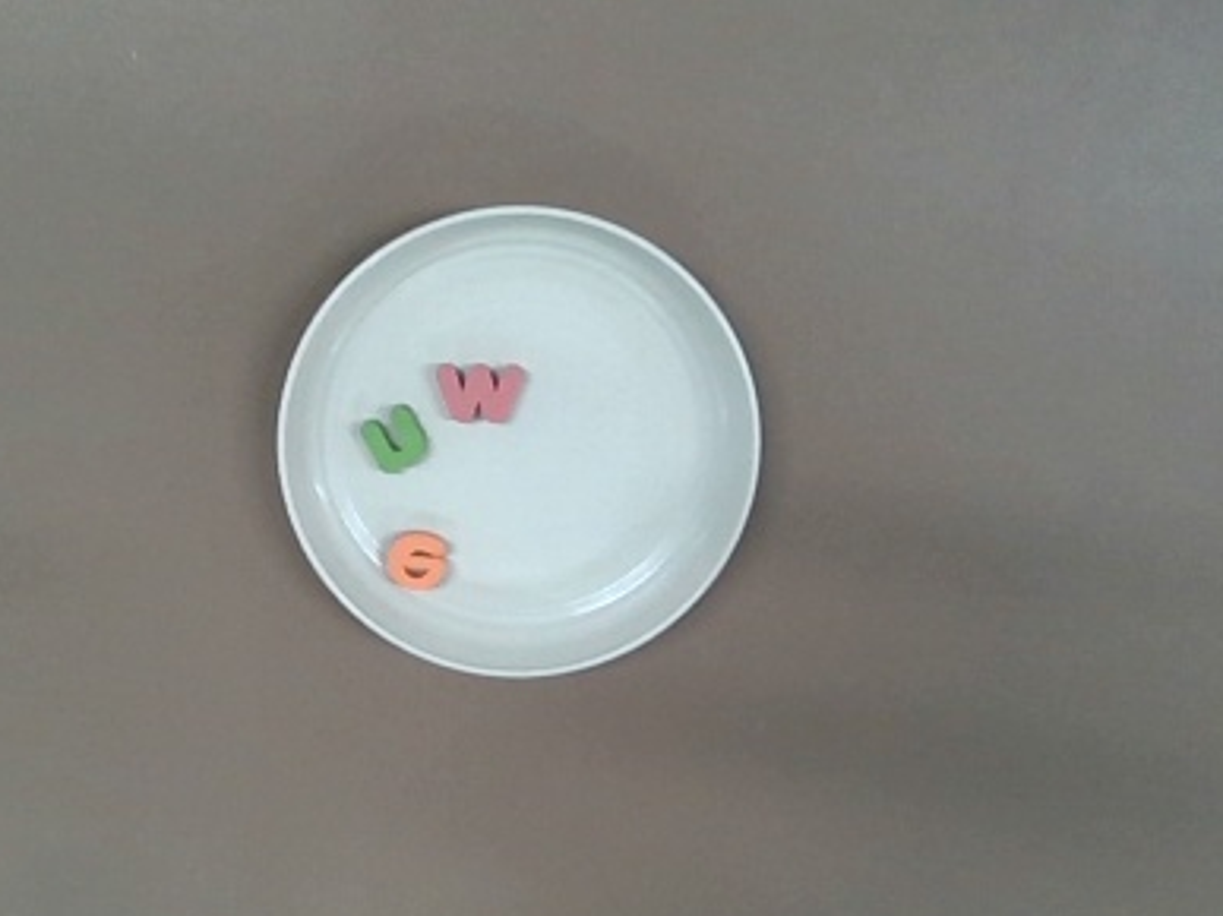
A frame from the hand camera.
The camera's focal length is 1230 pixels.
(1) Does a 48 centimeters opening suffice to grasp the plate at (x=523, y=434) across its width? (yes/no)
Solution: yes
